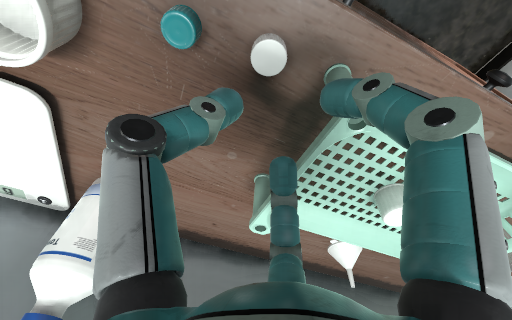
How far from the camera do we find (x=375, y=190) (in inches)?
10.07

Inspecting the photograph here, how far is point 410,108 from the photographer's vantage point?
0.075 meters

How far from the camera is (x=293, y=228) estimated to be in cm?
13.6

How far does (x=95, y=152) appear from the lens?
0.953ft

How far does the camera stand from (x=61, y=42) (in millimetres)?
179

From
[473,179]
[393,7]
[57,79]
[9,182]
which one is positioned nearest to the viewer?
[473,179]

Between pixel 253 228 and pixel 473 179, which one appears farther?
pixel 253 228

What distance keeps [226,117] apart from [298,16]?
0.399ft

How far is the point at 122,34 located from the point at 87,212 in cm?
20.3

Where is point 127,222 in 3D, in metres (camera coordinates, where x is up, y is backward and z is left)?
(-0.015, -0.056, 0.031)

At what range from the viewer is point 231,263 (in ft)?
1.491

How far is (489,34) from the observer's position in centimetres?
87.4

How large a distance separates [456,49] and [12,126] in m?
1.303

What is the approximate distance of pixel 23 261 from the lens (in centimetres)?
33.3

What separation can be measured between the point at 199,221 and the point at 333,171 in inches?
9.71

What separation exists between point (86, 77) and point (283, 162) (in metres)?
0.210

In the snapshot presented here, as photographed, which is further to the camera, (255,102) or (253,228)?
(253,228)

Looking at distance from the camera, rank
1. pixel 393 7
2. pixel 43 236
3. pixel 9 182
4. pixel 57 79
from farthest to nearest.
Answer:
pixel 393 7
pixel 43 236
pixel 9 182
pixel 57 79

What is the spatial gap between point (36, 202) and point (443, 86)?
0.525m

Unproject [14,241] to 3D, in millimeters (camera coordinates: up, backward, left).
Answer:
(-120, -343, 356)

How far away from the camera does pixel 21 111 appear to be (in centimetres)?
23.1

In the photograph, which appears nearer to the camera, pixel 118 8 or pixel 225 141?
pixel 118 8

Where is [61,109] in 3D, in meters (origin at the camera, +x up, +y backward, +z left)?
(0.054, -0.249, 0.208)
